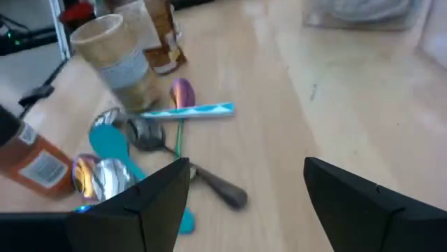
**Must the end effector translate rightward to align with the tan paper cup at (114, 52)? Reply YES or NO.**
NO.

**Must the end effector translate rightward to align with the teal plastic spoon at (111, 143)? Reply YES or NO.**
NO.

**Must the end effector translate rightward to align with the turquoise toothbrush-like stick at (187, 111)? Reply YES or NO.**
NO.

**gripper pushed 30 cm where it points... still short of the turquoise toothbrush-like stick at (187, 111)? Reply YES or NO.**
NO.

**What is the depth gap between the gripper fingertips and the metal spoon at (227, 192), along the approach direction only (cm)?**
Around 6.9 cm forward.

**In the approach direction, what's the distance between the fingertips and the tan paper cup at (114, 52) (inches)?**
The tan paper cup at (114, 52) is 5.8 in ahead.

